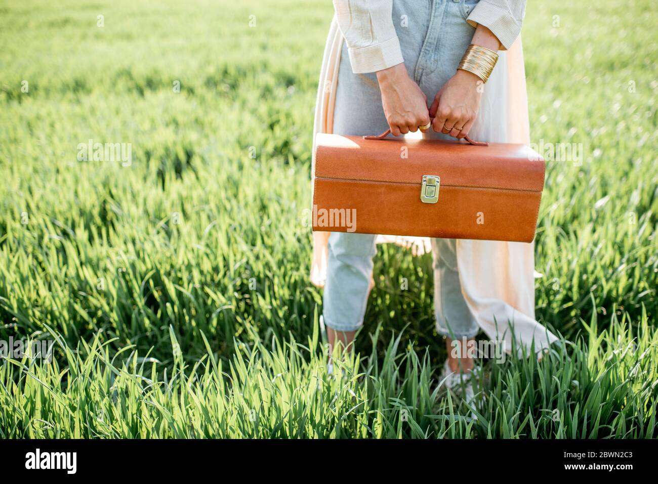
[INFO] Euclidean the brown leather case at x=433, y=179–the striped shirt cuff at x=375, y=56: 0.7 feet
[INFO] estimated depth of the brown leather case: 4.3 feet
[INFO] farther one between the spot at pixel x=634, y=367 and the spot at pixel x=546, y=306: the spot at pixel x=546, y=306
[INFO] farther from viewpoint the spot at pixel x=26, y=413 vs the spot at pixel x=154, y=253: the spot at pixel x=154, y=253
[INFO] the striped shirt cuff at x=375, y=56 depth: 4.3 feet
[INFO] d(the spot at pixel x=546, y=306, the leather briefcase handle at x=388, y=133): 1.9 feet
[INFO] the leather briefcase handle distance to camera: 4.7 feet
[INFO] Distance (the spot at pixel x=154, y=253, the spot at pixel x=26, y=413): 1.8 feet
